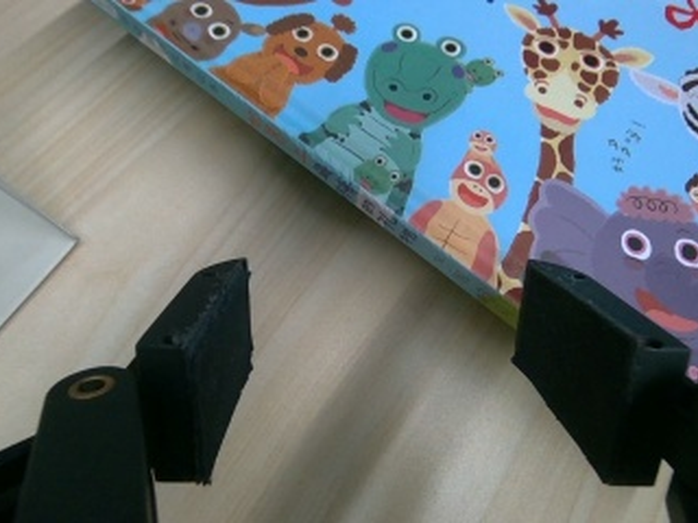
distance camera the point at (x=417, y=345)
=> About 0.153 m.
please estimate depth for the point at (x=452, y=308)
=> About 0.158 m.
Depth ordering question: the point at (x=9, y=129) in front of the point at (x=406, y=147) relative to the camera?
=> No.
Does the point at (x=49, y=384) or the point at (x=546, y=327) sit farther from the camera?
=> The point at (x=49, y=384).
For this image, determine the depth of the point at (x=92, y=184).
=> About 0.160 m.
